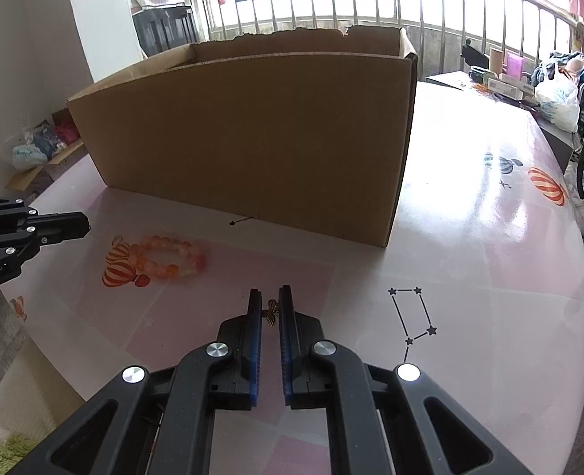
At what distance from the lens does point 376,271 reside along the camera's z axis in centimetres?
15.4

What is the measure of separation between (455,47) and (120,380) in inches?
80.98

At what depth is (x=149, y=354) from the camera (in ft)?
0.415

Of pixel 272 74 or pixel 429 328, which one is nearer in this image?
pixel 272 74

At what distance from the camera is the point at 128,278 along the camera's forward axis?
165 mm

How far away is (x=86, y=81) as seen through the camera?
702mm

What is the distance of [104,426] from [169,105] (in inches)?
6.30

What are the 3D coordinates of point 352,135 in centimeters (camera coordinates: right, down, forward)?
(2.8, -4.6, 11.7)

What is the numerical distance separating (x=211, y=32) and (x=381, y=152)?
2378 mm

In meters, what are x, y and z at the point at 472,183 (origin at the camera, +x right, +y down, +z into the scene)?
(0.163, -0.047, 0.203)

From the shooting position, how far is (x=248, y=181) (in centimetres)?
16.6

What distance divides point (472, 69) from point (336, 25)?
44.99 inches

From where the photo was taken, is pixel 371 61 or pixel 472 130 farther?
pixel 472 130

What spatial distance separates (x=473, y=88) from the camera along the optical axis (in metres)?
0.655

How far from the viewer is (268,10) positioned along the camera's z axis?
4.794 feet

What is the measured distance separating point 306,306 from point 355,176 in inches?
2.85

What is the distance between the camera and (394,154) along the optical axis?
0.380ft

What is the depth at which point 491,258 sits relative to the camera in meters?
0.148

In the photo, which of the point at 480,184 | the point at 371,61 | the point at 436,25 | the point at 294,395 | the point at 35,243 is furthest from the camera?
the point at 436,25

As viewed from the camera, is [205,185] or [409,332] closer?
[409,332]

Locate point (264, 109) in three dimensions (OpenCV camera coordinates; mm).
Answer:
(-12, -62, 122)

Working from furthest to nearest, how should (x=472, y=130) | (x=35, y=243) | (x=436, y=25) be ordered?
(x=436, y=25) > (x=472, y=130) > (x=35, y=243)

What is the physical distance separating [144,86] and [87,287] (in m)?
0.150
